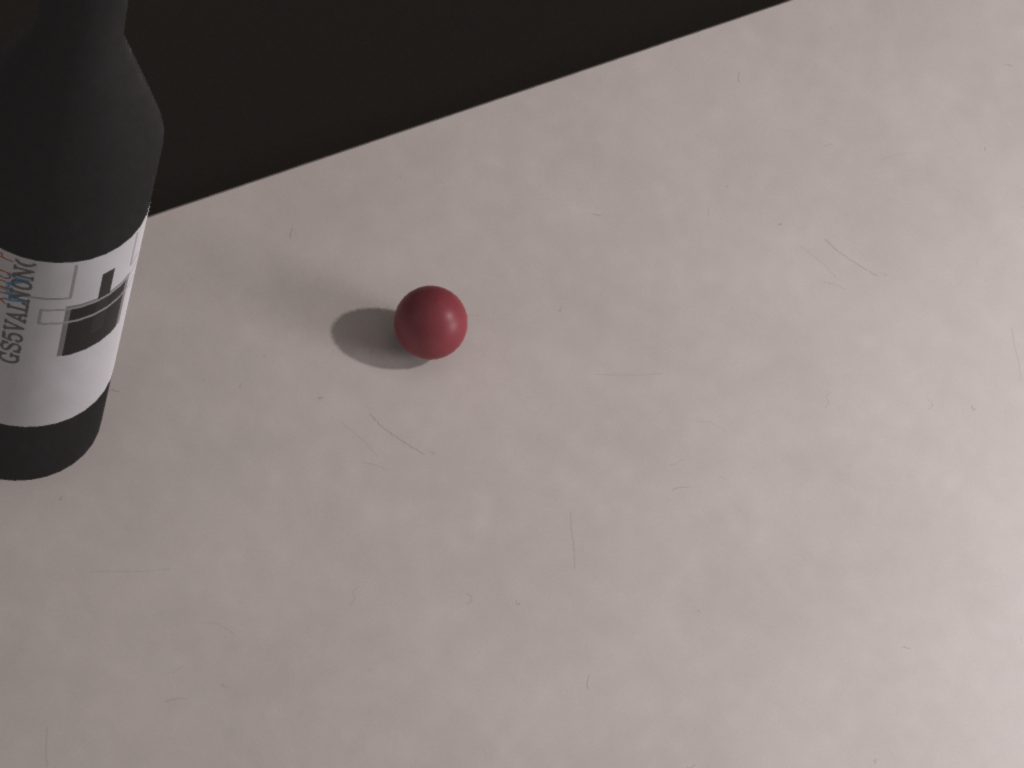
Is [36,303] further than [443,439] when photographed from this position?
No

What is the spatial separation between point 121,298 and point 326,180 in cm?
21.6

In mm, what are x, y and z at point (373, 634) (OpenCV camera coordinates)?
(-57, 103, 1314)

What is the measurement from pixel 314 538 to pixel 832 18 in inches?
16.51

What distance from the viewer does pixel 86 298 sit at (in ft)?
4.015

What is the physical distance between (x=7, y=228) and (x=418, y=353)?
0.251m

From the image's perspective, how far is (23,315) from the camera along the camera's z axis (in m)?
1.224

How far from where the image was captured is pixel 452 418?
54.53 inches

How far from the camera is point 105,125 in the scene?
115.8 centimetres

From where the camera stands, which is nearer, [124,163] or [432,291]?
[124,163]

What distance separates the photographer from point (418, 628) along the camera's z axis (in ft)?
4.331

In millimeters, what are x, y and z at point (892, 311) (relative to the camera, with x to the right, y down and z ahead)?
(175, -33, 1477)

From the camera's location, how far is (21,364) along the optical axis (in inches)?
49.21

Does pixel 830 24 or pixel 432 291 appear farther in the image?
pixel 830 24

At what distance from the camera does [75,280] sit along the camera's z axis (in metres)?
1.210

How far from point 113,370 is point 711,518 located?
265 millimetres

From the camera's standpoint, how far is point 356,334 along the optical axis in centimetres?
139.9
